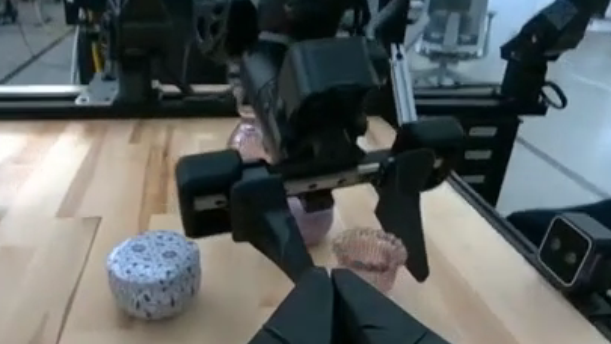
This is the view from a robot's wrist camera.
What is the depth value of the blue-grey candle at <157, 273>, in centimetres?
About 31.6 centimetres.

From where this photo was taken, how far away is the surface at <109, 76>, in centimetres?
About 75.0 centimetres.

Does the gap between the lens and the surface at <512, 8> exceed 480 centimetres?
Nope.

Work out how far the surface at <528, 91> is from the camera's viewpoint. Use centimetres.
About 80.5 centimetres.

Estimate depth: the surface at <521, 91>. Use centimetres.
About 80.4 centimetres.

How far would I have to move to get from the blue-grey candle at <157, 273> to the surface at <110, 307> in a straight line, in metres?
About 0.058 metres.

